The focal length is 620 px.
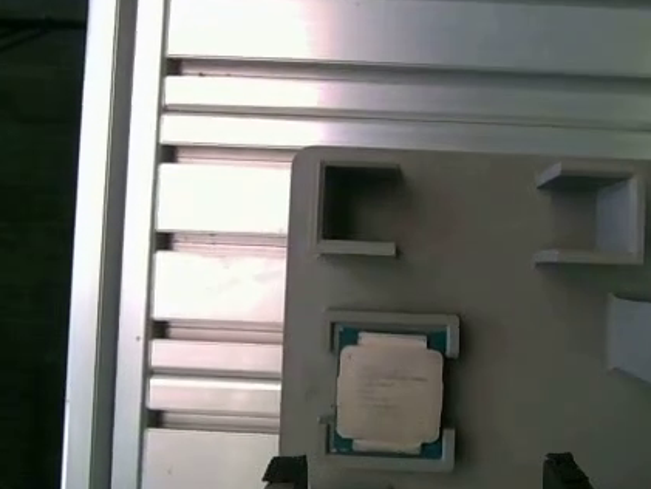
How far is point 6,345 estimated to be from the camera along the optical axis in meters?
1.20

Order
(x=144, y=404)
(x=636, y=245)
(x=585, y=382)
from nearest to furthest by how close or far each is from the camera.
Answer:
(x=636, y=245) → (x=585, y=382) → (x=144, y=404)

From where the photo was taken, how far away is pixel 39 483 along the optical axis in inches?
46.42

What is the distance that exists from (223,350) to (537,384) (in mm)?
140

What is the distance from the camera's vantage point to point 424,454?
25.4 centimetres

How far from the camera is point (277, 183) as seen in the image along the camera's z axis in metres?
0.28

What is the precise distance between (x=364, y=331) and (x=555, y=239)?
0.305 ft

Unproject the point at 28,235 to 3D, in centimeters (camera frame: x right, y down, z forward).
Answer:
(-55.2, -1.6, 120.4)

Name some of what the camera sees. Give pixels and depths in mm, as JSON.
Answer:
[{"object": "cpu", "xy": [388, 389], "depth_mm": 252}]

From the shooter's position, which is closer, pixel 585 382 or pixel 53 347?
pixel 585 382

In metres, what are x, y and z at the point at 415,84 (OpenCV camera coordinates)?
(0.041, -0.073, 0.277)

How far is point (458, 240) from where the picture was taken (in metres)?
0.27

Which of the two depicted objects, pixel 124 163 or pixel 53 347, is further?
pixel 53 347

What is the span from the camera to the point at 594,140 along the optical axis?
0.27m

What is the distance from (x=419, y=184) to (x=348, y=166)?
47 mm

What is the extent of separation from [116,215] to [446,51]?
0.17 meters

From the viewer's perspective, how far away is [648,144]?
10.41 inches

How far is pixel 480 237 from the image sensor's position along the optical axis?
26.4cm
